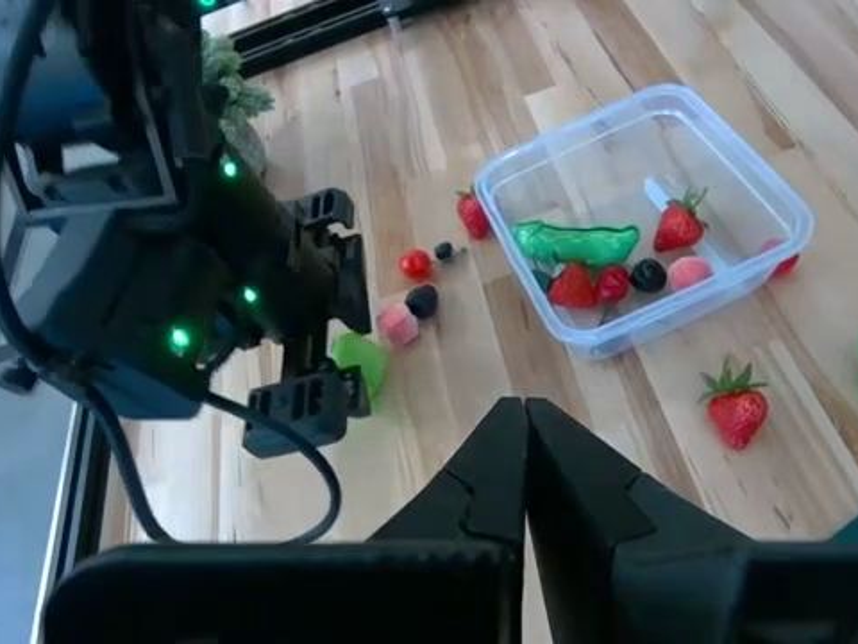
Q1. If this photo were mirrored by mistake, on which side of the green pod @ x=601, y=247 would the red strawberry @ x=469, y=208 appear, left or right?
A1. right

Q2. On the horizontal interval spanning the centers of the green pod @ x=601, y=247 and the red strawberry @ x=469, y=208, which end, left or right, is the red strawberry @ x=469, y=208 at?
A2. left

